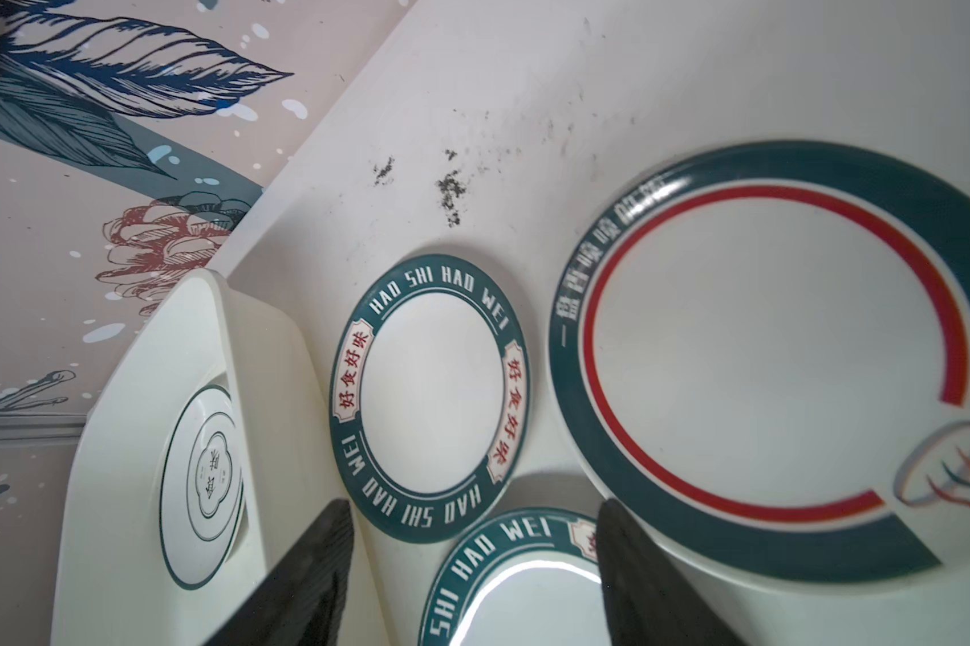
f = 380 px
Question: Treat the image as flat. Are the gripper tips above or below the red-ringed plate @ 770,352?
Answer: below

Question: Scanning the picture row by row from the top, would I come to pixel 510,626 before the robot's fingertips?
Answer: no

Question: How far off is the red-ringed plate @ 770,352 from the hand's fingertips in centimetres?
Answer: 16.2

